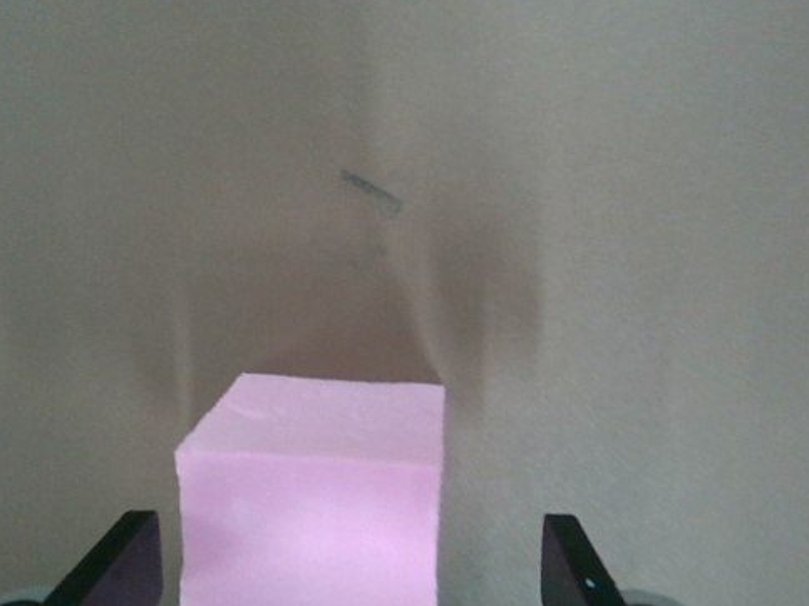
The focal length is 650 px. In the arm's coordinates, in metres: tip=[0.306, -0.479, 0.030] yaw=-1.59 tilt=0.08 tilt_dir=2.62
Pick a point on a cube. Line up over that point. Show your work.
Cube: pixel (312, 551)
Spot straight below the gripper: (351, 552)
Error right in the image ≈ -0.006 m
Error up in the image ≈ 0.011 m
Image right, in the arm's axes = (cos(yaw), sin(yaw)) = (cos(-1.59), sin(-1.59)) = (-0.019, -1.000)
Image up, in the arm's axes = (-sin(yaw), cos(yaw)) = (1.000, -0.019)
Move = error right × image right + error up × image up = -0.006 × (-0.019, -1.000) + 0.011 × (1.000, -0.019) = (0.011, 0.006) m
Goal = tip + move = (0.306, -0.479) + (0.011, 0.006) = (0.317, -0.473) m
Distance to move = √(0.011² + 0.006²) = 0.013 m
Lined up before moving (within 0.02 m)? 0.013 < 0.02, so yes
